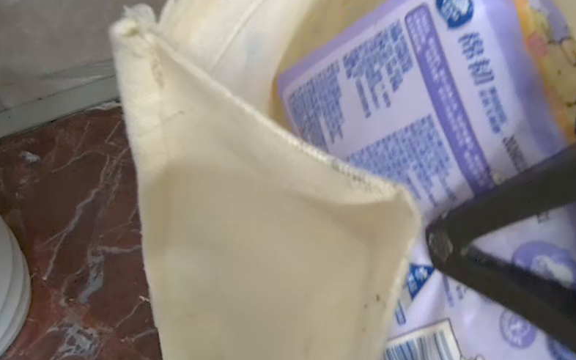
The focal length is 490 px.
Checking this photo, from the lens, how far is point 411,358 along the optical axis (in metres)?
0.175

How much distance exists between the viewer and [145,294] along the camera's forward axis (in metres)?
0.384

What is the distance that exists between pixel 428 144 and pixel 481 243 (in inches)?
1.38

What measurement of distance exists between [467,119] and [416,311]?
0.066 meters

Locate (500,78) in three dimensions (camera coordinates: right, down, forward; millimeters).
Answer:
(68, -30, 146)

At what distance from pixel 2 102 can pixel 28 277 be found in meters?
0.157

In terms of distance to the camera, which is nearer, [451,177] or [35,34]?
[451,177]

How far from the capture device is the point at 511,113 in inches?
5.72

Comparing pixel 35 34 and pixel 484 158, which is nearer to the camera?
pixel 484 158

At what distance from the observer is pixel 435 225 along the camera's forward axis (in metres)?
0.157

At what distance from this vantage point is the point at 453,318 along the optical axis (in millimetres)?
165

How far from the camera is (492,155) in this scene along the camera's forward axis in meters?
0.150

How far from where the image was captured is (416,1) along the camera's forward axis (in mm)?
157

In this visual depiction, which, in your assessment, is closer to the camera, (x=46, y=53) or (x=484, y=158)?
(x=484, y=158)

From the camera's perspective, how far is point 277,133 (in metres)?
0.106

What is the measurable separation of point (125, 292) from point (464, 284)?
28.9 cm

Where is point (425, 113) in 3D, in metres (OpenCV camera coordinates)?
(0.047, -0.021, 0.160)

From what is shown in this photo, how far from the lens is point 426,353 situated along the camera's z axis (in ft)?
0.562

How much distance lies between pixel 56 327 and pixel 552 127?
349mm

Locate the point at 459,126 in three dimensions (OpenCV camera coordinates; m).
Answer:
(0.057, -0.016, 0.154)

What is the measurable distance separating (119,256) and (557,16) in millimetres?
338
